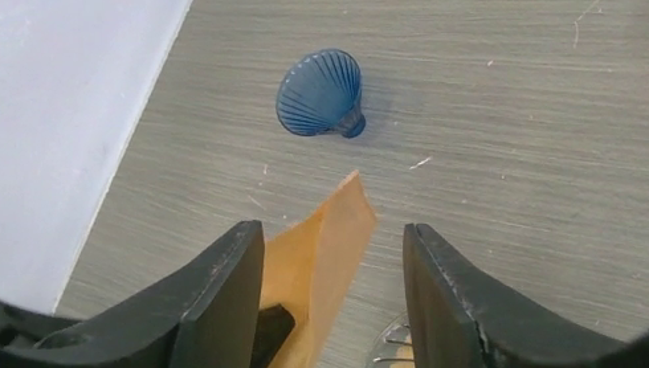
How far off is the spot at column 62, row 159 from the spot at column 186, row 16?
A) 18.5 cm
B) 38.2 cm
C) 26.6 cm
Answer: C) 26.6 cm
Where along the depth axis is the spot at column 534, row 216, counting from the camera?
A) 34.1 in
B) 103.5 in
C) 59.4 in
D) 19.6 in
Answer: D) 19.6 in
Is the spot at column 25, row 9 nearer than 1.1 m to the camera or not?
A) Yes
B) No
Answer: A) Yes
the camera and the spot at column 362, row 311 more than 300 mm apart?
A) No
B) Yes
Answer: B) Yes
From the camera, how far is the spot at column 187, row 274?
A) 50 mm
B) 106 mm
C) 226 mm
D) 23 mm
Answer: B) 106 mm
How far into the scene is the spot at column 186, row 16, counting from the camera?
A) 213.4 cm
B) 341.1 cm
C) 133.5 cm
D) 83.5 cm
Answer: D) 83.5 cm
